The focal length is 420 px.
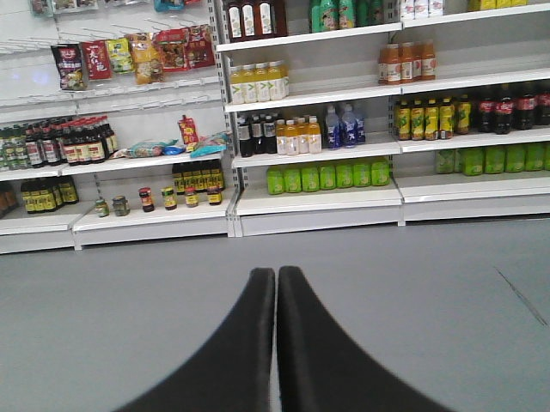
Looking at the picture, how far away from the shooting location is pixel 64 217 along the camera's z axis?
2.492 meters

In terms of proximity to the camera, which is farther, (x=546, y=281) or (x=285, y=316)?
(x=546, y=281)

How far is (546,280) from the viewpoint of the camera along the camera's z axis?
65.27 inches

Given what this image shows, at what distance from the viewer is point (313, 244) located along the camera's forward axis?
214.6 cm

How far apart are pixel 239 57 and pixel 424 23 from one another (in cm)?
96.4

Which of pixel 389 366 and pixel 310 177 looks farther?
pixel 310 177

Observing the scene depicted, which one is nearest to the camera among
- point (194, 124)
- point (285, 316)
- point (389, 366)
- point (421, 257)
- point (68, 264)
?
point (285, 316)

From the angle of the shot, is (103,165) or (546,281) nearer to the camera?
(546,281)

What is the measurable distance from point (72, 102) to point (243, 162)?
3.691 feet

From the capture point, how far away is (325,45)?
90.49 inches

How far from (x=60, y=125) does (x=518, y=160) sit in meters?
2.504

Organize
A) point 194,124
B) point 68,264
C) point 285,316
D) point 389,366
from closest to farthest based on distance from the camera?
point 285,316
point 389,366
point 68,264
point 194,124

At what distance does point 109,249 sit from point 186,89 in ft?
3.287

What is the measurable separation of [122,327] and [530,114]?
2131 millimetres

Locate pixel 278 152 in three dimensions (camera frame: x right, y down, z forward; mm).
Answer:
(28, -221, 2264)

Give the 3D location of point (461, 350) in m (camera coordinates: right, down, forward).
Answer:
(0.601, 0.499, 1.364)

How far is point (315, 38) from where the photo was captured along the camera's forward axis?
2.008 m

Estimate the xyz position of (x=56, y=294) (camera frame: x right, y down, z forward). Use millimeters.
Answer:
(-1000, 469, 1991)

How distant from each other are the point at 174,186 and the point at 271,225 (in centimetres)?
69.4

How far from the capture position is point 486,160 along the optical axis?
2.296m

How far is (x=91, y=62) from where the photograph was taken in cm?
240.1

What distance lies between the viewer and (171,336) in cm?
160.3

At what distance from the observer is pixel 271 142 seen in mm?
2288
